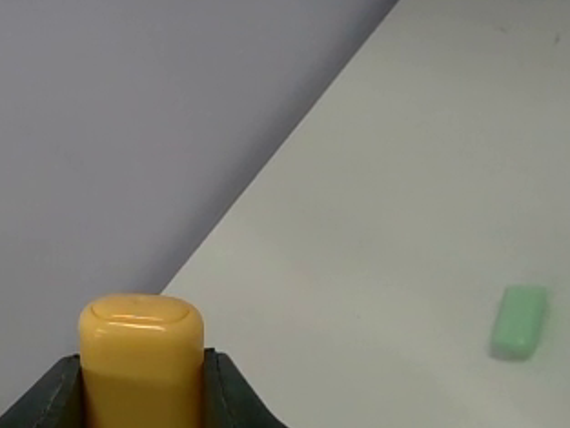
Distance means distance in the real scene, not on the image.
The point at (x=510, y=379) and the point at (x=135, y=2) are 0.39 m apart.
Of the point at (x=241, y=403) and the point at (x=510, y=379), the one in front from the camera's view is the point at (x=241, y=403).
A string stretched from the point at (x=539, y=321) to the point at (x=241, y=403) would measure 0.36 m.
